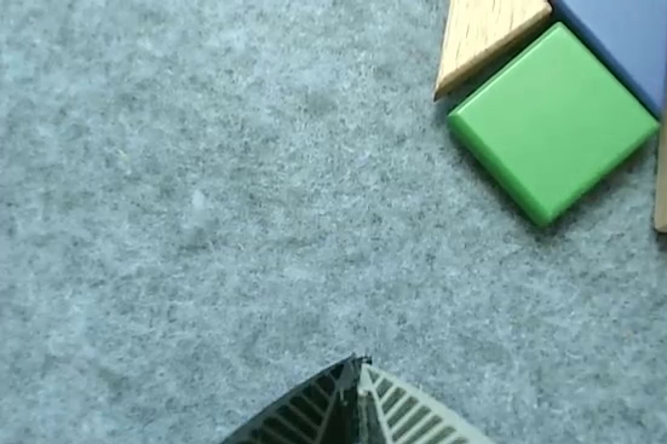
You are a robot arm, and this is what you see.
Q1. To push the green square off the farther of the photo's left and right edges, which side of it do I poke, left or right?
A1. right

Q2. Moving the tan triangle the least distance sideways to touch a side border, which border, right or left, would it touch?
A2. right

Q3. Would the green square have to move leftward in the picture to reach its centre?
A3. yes

